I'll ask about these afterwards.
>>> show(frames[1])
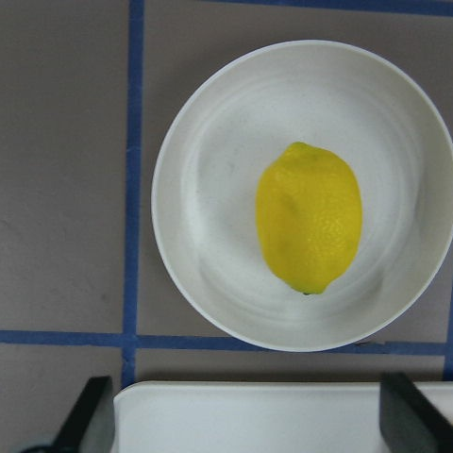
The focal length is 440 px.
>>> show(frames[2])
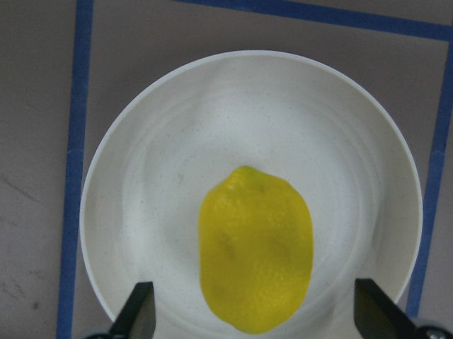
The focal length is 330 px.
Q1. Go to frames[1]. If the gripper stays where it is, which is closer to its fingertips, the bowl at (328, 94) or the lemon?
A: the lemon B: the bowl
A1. A

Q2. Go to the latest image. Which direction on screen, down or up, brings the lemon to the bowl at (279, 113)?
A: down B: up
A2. B

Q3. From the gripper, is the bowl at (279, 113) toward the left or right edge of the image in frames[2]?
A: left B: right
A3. B

